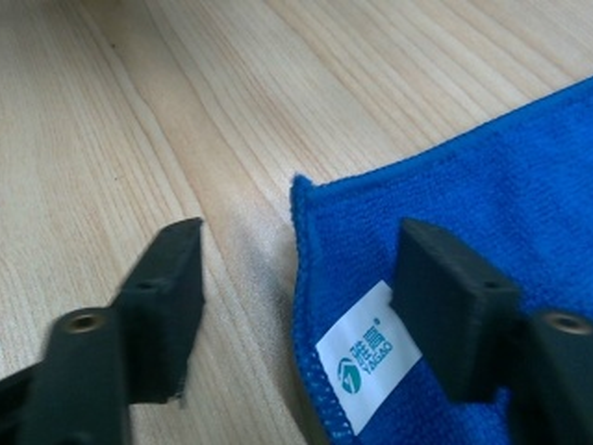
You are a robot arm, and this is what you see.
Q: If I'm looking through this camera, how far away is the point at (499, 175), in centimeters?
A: Approximately 13cm.
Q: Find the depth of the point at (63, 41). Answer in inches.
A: Looks like 6in.
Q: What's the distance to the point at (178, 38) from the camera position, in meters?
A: That's 0.16m.
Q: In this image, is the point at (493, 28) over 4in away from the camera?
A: Yes.
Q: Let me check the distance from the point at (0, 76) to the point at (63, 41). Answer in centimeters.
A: Around 3cm, point to point.
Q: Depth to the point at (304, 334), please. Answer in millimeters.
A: Somewhere near 103mm.
